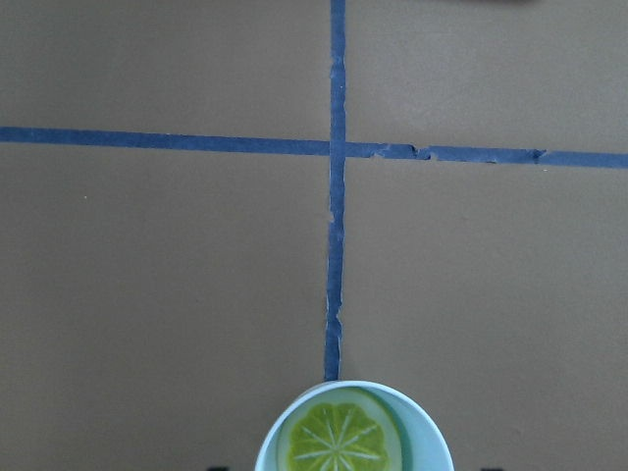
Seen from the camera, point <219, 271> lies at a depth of twenty-seven centimetres.
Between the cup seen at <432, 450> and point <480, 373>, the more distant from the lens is point <480, 373>.
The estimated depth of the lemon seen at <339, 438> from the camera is twenty-four centimetres.
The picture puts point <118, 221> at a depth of twenty-seven centimetres.
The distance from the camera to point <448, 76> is thirty centimetres.
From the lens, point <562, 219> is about twenty-eight centimetres away.
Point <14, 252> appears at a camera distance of twenty-six centimetres.
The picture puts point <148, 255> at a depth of twenty-seven centimetres.
